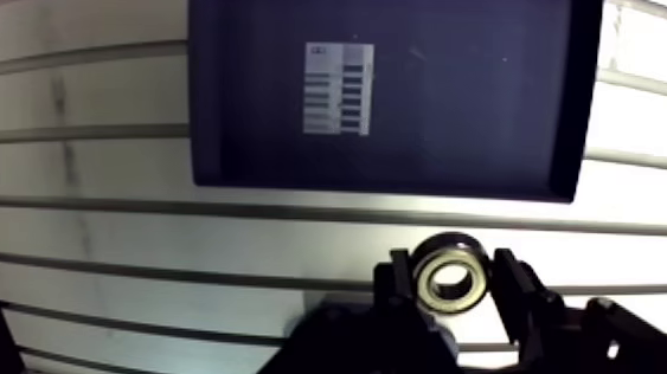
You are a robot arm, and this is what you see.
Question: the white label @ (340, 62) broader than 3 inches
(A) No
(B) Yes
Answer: A

